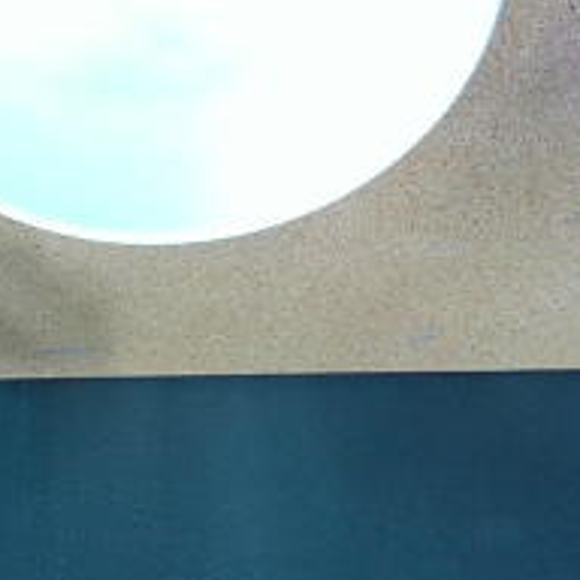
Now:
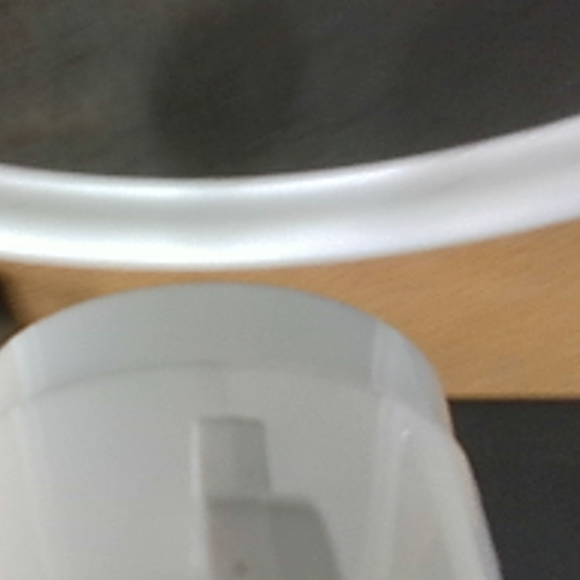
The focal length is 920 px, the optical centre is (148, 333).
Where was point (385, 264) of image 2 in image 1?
[324, 222]
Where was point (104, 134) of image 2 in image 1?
out of view
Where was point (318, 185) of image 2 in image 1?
out of view
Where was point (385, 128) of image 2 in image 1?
out of view
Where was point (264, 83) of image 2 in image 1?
out of view
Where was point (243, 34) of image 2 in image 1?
out of view
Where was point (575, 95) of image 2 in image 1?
out of view
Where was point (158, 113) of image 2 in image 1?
out of view
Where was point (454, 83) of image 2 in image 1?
out of view
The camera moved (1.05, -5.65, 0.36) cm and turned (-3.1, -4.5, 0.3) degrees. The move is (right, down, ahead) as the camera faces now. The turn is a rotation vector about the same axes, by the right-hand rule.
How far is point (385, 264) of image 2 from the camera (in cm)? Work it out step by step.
Match in image 1: (324, 222)
Lens distortion: small
Without the rotation = (324, 222) rotated by (3.1, 4.5, -0.3) degrees = (401, 167)
Parallax in y = 167 − 264 = -97 px
Pixels from centre = 167 − 333 = -166 px
Depth = (focal length × move down − pixels from centre × move ahead) ÷ parallax = (920 × (-5.65) − (-166) × 0.36) ÷ (-97) = (-5198 − (-59.76)) ÷ (-97) = -5138.24 ÷ (-97) = 53.0 cm
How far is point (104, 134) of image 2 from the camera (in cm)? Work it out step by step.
Match in image 1: out of view, so can't triangulate
Estimated depth ≈ 16.4 cm
